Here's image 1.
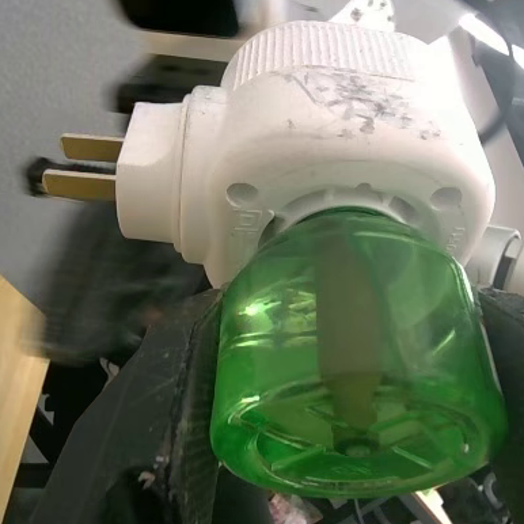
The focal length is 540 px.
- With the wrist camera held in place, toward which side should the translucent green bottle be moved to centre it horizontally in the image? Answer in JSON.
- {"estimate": "left"}
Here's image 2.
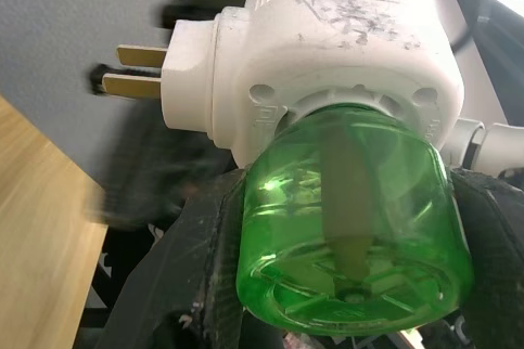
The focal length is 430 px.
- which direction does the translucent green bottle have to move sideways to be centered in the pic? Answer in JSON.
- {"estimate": "left"}
